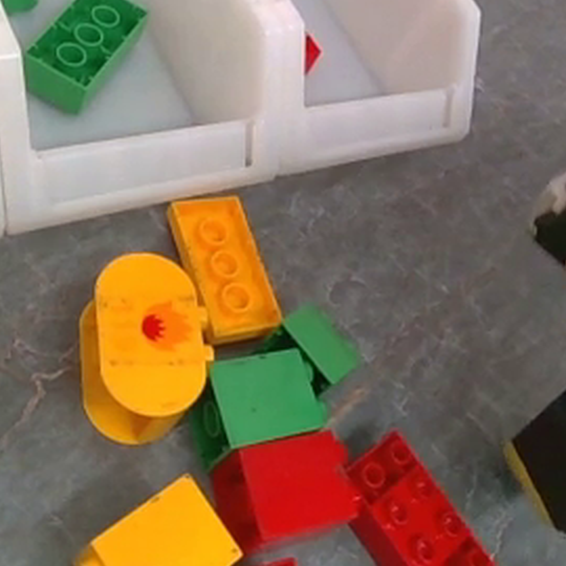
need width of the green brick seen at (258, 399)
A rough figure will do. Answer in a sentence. To grasp the green brick seen at (258, 399), the gripper must open about 31 millimetres.
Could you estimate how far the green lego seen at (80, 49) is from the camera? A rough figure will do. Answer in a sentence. Measured from the camera, the green lego seen at (80, 49) is 364 millimetres away.
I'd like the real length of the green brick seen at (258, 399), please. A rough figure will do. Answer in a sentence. In the real world, the longest dimension of the green brick seen at (258, 399) is about 48 millimetres.
